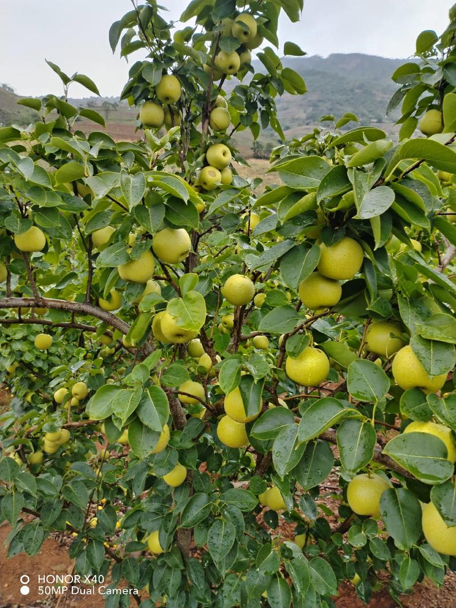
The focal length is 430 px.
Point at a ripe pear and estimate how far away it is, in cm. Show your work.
Location: (414, 372)
Endpoints: (394, 358), (439, 390)
Size in pixels = sqrt((439 - 394)^2 + (390 - 358)^2) = 55 px
True size ≈ 7.2 cm
Distance from the camera = focal length * true size / size in pixels = 430 * 7.2 / 55 = 56.3 cm
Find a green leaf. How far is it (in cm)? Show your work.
Location: (401, 516)
Endpoints: (393, 488), (410, 547)
Size in pixels = sqrt((410 - 393)^2 + (547 - 488)^2) = 61 px
True size ≈ 8.2 cm
Distance from the camera = focal length * true size / size in pixels = 430 * 8.2 / 61 = 57.8 cm
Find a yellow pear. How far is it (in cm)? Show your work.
Location: (138, 269)
Endpoints: (119, 276), (154, 261)
Size in pixels = sqrt((154 - 119)^2 + (276 - 261)^2) = 38 px
True size ≈ 6.2 cm
Distance from the camera = focal length * true size / size in pixels = 430 * 6.2 / 38 = 70.2 cm
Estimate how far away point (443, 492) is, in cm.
49.4
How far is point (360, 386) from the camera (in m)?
0.579
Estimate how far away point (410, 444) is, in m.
0.509
